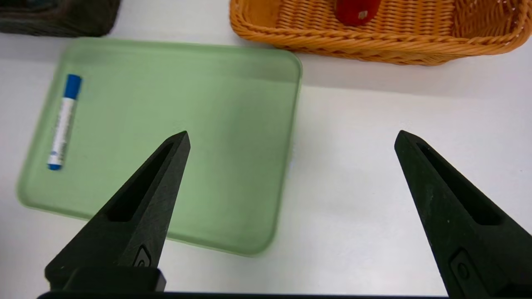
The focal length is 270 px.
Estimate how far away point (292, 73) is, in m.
0.366
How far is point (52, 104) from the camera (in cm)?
41.6
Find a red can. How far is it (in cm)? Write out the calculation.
Pixel: (351, 17)
Edges: (335, 12), (376, 12)
Apparent size = 376 − 335 = 41 px
Actual size ≈ 5.1 cm
Depth = focal length × actual size ÷ apparent size = 270 × 5.1 ÷ 41 = 33.6 cm
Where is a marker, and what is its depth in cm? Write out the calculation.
Pixel: (56, 159)
Edges: (53, 170), (75, 75)
Apparent size = √((75 − 53)² + (170 − 75)²) = 98 px
Actual size ≈ 14.5 cm
Depth = focal length × actual size ÷ apparent size = 270 × 14.5 ÷ 98 = 39.9 cm
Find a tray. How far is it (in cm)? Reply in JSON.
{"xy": [163, 88], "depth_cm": 39.2}
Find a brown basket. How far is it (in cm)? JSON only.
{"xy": [455, 23], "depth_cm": 32.7}
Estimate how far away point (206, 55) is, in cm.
39.4
